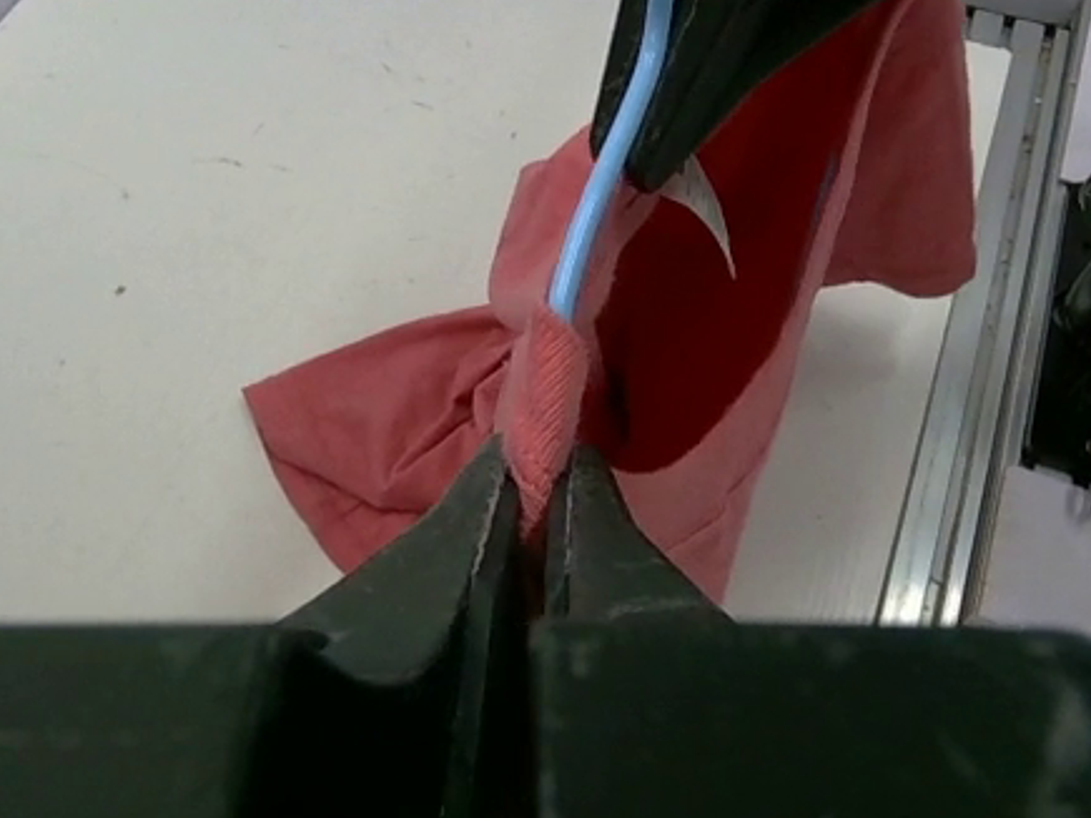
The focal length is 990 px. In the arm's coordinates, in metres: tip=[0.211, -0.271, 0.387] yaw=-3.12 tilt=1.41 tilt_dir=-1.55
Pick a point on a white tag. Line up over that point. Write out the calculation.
White tag: pixel (690, 191)
Going straight down, the gripper lands at: (545, 463)
Offset right in the picture ≈ 0.028 m
Offset up in the picture ≈ 0.069 m
Picture right, in the arm's axes = (cos(yaw), sin(yaw)) = (cos(-3.12), sin(-3.12)) = (-1.000, -0.022)
Picture up, in the arm's axes = (-sin(yaw), cos(yaw)) = (0.022, -1.000)
Move = offset right × picture right + offset up × picture up = 0.028 × (-1.000, -0.022) + 0.069 × (0.022, -1.000) = (-0.026, -0.070) m
Goal = tip + move = (0.211, -0.271) + (-0.026, -0.070) = (0.185, -0.341) m
Distance to move = √((-0.026)² + (-0.070)²) = 0.075 m
Lined up before the move (within 0.02 m)? 0.075 ≥ 0.02, so no
